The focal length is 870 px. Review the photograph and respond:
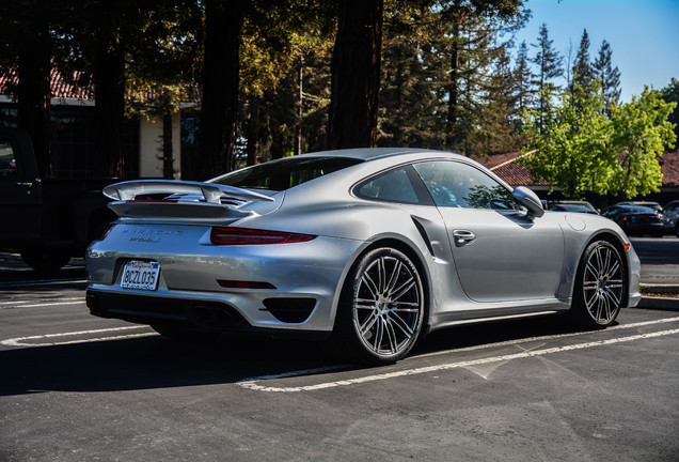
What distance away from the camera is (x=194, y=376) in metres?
5.30

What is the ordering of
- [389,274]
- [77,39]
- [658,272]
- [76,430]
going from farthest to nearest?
[77,39], [658,272], [389,274], [76,430]

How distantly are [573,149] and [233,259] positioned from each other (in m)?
52.6

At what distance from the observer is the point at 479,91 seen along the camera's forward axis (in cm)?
5900

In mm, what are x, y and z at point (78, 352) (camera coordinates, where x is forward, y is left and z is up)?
(6145, 1853, -860)

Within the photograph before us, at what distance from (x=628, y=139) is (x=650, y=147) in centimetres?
192

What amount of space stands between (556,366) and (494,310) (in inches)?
28.4

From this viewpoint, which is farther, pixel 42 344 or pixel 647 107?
pixel 647 107

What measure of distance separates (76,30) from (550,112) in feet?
142

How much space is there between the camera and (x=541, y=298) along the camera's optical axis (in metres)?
6.75

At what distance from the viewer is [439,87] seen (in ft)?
190

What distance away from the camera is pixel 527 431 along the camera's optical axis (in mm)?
4113

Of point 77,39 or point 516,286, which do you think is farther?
point 77,39

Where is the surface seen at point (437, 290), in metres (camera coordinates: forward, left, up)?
(5.90, -0.67, -0.40)

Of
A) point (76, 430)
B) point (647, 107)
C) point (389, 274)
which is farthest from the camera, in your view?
point (647, 107)

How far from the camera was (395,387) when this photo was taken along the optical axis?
5.04 metres

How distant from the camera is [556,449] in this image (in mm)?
3811

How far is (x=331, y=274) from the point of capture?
207 inches

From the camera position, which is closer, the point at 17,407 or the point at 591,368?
the point at 17,407

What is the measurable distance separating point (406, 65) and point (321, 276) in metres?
54.0

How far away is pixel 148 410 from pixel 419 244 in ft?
7.24

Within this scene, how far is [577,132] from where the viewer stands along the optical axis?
56625 millimetres

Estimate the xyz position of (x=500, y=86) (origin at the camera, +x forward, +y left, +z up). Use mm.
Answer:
(58625, -10880, 9795)
